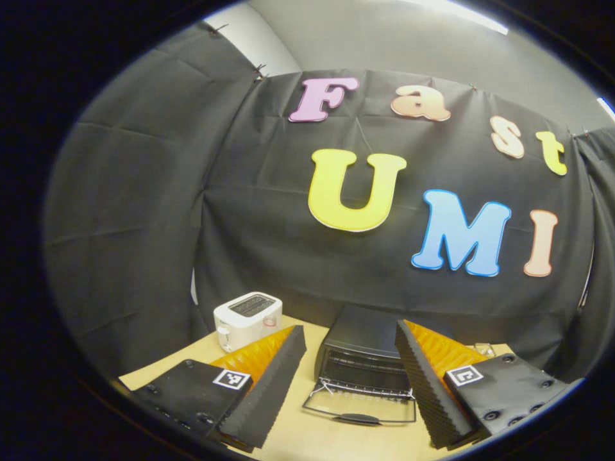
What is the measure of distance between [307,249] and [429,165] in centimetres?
56.3

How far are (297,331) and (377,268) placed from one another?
0.590 m

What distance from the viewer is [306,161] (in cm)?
73.5

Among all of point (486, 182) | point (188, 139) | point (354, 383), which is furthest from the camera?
point (188, 139)

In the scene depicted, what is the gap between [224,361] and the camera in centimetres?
8.7

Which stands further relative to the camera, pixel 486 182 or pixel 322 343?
pixel 486 182

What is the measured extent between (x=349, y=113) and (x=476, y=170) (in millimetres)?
548

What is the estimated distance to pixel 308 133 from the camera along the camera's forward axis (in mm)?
736

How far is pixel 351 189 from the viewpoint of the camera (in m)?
0.693

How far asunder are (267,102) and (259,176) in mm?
454

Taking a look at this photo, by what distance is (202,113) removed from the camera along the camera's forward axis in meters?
0.725

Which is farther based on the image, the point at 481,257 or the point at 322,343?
the point at 481,257

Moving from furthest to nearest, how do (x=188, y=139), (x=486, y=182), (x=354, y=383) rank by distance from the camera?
(x=188, y=139) → (x=486, y=182) → (x=354, y=383)

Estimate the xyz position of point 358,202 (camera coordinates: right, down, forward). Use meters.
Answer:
(0.176, -0.110, 0.689)

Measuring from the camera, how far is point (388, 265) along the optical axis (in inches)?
25.59

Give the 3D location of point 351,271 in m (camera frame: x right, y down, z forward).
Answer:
(0.151, 0.165, 0.696)

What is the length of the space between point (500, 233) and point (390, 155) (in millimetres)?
528

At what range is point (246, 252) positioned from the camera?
2.748 ft

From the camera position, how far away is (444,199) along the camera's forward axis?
0.567 meters

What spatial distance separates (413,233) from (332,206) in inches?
11.81

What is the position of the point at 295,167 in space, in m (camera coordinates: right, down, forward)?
(-0.051, -0.273, 0.749)

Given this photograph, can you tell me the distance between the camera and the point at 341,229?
69.5 cm

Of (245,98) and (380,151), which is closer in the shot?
(380,151)
